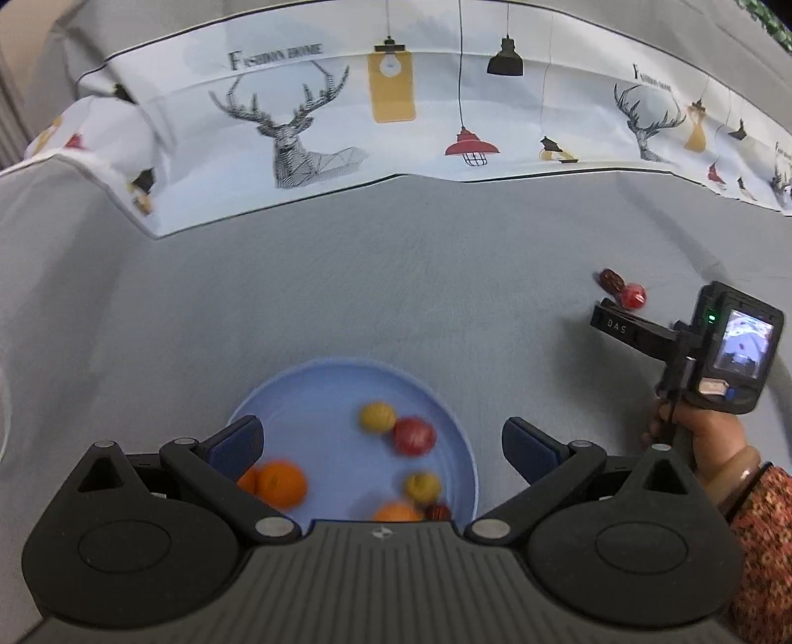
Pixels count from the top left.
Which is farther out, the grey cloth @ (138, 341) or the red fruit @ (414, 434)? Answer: the grey cloth
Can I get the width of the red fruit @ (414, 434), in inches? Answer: 1.2 inches
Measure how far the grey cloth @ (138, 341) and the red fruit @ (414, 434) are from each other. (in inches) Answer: 10.9 inches
